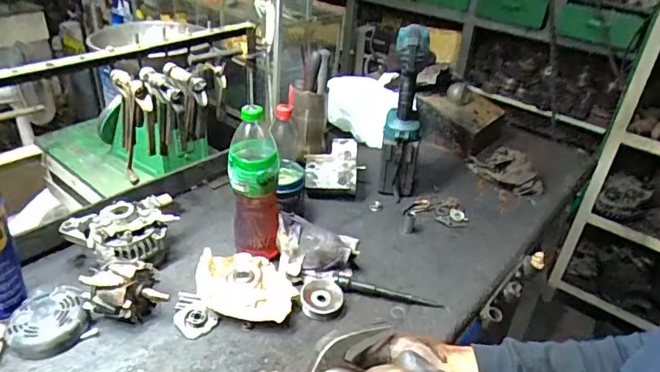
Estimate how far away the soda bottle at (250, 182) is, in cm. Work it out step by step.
Opposite edges: (255, 104), (253, 255)
True span ≈ 25.3 cm
Span in pixels = √((255 − 253)² + (255 − 104)²) = 151 px
Focal length ≈ 480 px
Depth = focal length × true span ÷ span in pixels = 480 × 25.3 ÷ 151 = 80.4 cm
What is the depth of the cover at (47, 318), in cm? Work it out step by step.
Opposite edges: (8, 322), (90, 322)
True span ≈ 11.6 cm
Span in pixels = 90 − 8 = 82 px
Depth = focal length × true span ÷ span in pixels = 480 × 11.6 ÷ 82 = 67.9 cm
